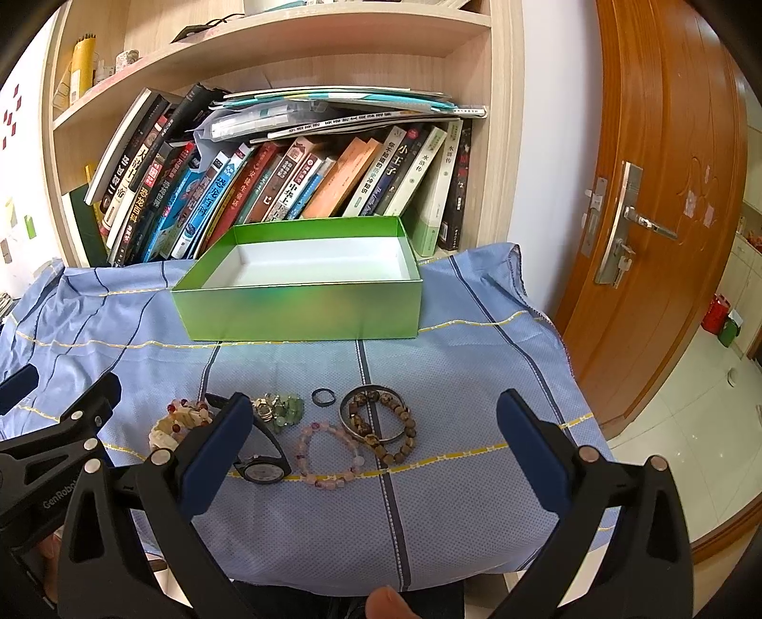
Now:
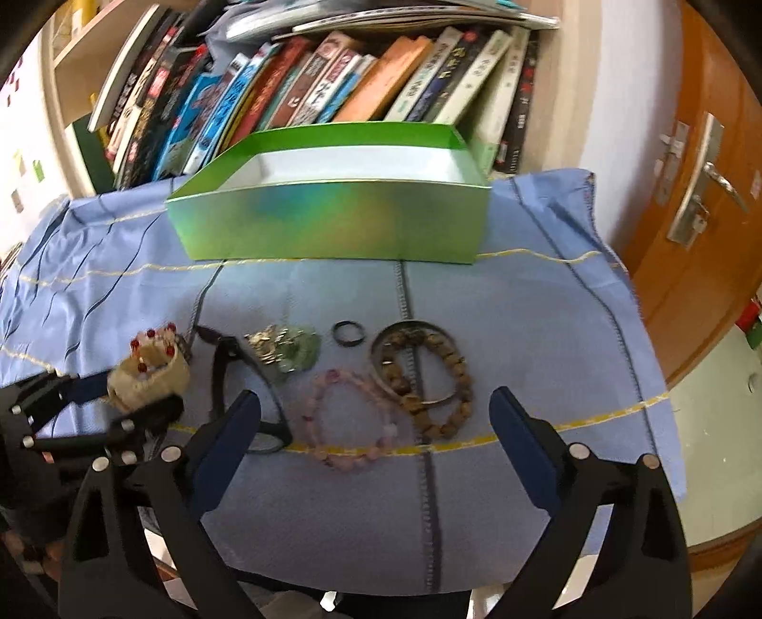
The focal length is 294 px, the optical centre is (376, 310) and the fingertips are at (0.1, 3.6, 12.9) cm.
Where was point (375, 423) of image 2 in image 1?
[348, 457]
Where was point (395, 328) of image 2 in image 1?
[357, 391]
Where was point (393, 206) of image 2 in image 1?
[351, 299]
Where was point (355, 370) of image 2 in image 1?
[330, 422]
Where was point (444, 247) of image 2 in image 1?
[392, 327]
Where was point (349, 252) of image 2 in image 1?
[320, 335]
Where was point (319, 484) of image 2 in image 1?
[311, 501]
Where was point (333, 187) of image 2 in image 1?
[305, 289]
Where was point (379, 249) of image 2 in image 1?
[342, 332]
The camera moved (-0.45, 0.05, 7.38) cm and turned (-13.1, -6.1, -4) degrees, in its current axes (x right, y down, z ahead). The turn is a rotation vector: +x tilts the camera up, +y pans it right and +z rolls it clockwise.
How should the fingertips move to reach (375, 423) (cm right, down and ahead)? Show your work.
Same point in image 1: (348, 457)
Lens distortion: too large to triangulate
Estimated depth ≈ 15.2 cm
Right of the camera ≈ -0.1 cm
Down from the camera ≈ 6.2 cm
From the fingertips = (right, down, depth) - fingertips = (-0.1, 6.2, 15.2) - (0.1, 3.6, 12.9) = (-0.2, 2.6, 2.3) cm
Would the fingertips close on that exact spot? no
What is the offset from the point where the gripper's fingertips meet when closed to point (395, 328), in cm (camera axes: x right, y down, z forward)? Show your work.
Same point in image 1: (357, 391)
Lens distortion: small
Corrected for the turn = (357, 391) rotated by (13.1, 6.1, 4) degrees = (385, 321)
Shift in x = 385 - 395 = -10 px
Pixels from centre = 385 - 376 = 9 px
Depth = (focal length × move right - pixels from centre × move ahead) / shift = (294 × (-0.45) - 9 × 7.38) / (-10) = (-132.3 - 66.42) / (-10) = -198.72 / (-10) = 19.9 cm
Right of the camera = (x - centre x) × depth / focal length = (395 - 376) × 19.9 / 294 = 1.3 cm
Down from the camera = (y - centre y) × depth / focal length = (328 - 310) × 19.9 / 294 = 1.2 cm
From the fingertips = (right, down, depth) - fingertips = (1.3, 1.2, 19.9) - (0.1, 3.6, 12.9) = (1.2, -2.4, 7.0) cm
Would the fingertips close on that exact spot? no
